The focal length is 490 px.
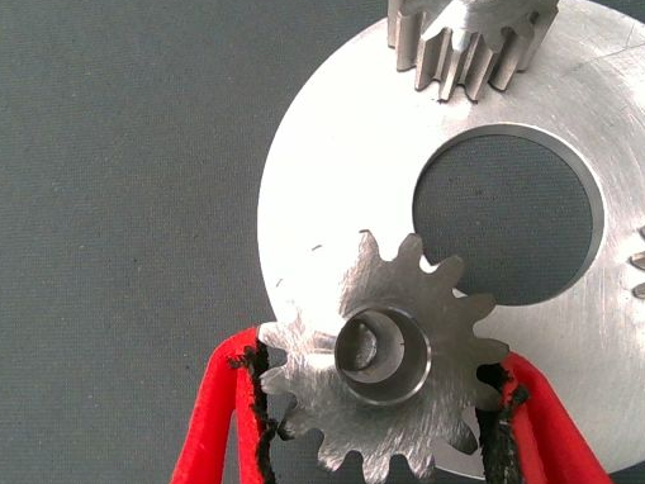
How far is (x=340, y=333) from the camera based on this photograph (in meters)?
0.08

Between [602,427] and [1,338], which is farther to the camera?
[1,338]

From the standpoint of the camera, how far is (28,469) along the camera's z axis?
0.14 meters

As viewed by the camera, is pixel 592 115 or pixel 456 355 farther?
pixel 592 115

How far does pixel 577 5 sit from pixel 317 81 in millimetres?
76

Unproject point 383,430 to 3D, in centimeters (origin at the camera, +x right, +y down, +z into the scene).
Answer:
(0.9, 2.9, 7.7)

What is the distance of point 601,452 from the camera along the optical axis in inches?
4.67

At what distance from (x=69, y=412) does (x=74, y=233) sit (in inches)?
2.01

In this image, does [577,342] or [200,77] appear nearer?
[577,342]

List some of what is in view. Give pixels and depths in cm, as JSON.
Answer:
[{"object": "disc", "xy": [328, 195], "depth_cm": 13.4}, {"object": "planetary gear", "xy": [385, 360], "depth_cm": 7.9}]

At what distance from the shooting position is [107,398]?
0.14 m

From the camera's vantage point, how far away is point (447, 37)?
113mm

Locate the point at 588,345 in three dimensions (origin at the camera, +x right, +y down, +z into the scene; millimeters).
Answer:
(66, 26, 122)

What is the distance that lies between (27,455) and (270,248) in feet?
0.29

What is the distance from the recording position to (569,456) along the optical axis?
0.07m

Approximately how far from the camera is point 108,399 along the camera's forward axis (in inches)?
5.42

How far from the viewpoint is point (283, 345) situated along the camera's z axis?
0.08 meters

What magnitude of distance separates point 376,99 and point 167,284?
0.259 ft
